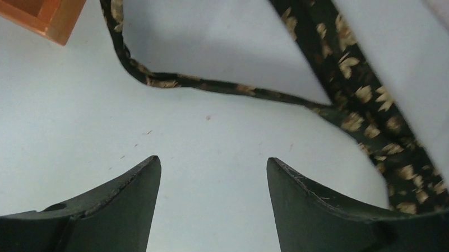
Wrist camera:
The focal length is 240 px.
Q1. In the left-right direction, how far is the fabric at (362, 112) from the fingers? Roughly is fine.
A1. right 180 millimeters

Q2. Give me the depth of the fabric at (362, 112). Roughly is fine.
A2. approximately 287 millimeters

